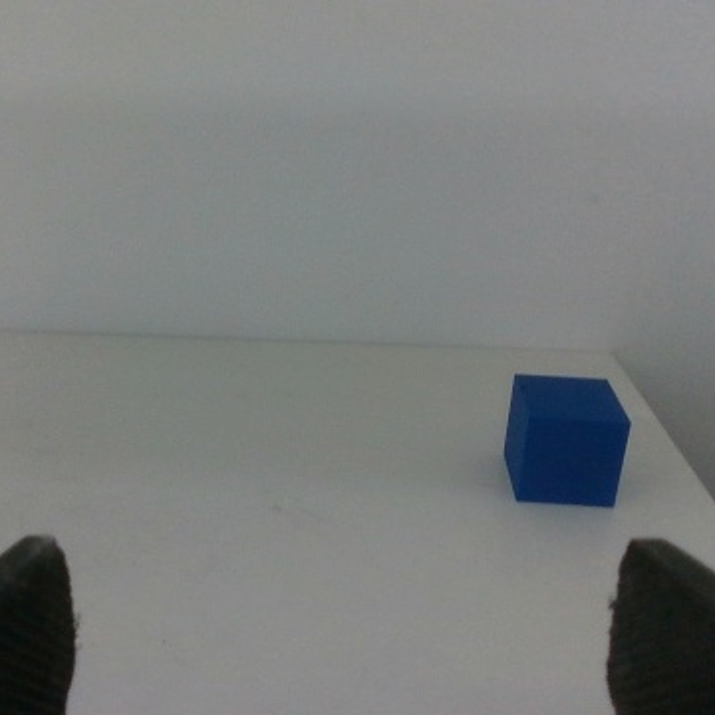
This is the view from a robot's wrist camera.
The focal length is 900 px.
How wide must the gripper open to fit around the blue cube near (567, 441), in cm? 6.1
